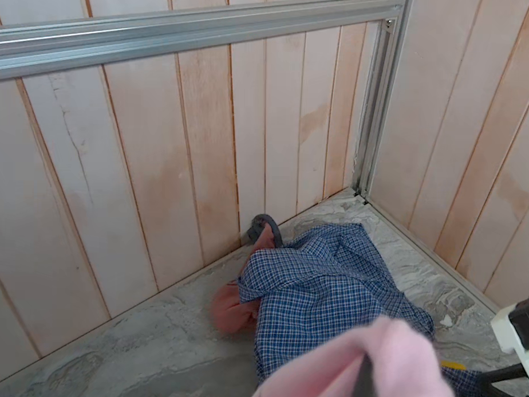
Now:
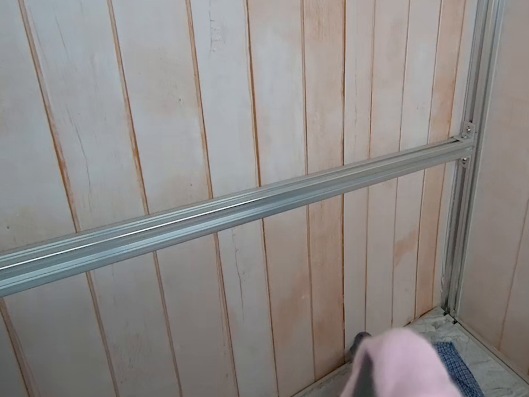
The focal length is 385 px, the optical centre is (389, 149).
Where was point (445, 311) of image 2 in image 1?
[356, 192]
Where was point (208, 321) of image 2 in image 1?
[33, 205]
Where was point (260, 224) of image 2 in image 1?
[99, 76]
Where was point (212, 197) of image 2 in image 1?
[0, 25]
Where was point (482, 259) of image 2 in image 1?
[400, 139]
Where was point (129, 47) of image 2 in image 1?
out of view
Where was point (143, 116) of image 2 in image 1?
out of view
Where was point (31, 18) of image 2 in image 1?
out of view
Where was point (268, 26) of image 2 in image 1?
out of view
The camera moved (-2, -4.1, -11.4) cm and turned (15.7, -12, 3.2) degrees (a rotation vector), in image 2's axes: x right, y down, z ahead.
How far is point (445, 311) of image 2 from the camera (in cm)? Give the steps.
Match in image 1: (356, 192)
Lens distortion: small, but non-square pixels can throw off triangulation
Estimated depth ≈ 90.5 cm
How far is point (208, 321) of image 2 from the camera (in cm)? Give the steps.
Match in image 1: (33, 205)
Lens distortion: small, but non-square pixels can throw off triangulation
Estimated depth ≈ 55.9 cm
